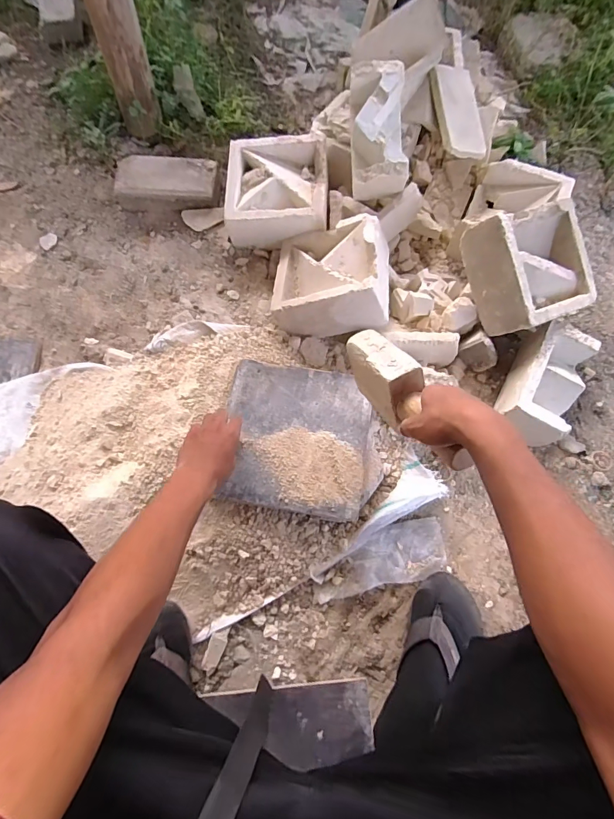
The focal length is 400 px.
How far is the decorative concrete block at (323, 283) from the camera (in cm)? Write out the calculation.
Opposite edges: (340, 221), (340, 335)
Real span ≈ 22.2 cm
Span in the image = 335 - 221 = 114 px
Depth = focal length · real span / span in the image = 400 · 22.2 / 114 = 77.9 cm
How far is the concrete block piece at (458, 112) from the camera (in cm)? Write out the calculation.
Opposite edges: (447, 65), (467, 158)
Real span ≈ 20.7 cm
Span in the image = √((467 - 447)² + (158 - 65)²) = 95 px
Depth = focal length · real span / span in the image = 400 · 20.7 / 95 = 87.2 cm
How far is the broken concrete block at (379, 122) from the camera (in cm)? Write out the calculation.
Opposite edges: (378, 60), (380, 199)
Real span ≈ 26.7 cm
Span in the image = √((380 - 378)² + (199 - 60)²) = 139 px
Depth = focal length · real span / span in the image = 400 · 26.7 / 139 = 76.8 cm
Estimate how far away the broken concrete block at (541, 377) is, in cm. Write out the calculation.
Opposite edges: (579, 330), (527, 444)
Real span ≈ 23.1 cm
Span in the image = √((579 - 527)² + (444 - 330)²) = 125 px
Depth = focal length · real span / span in the image = 400 · 23.1 / 125 = 73.9 cm
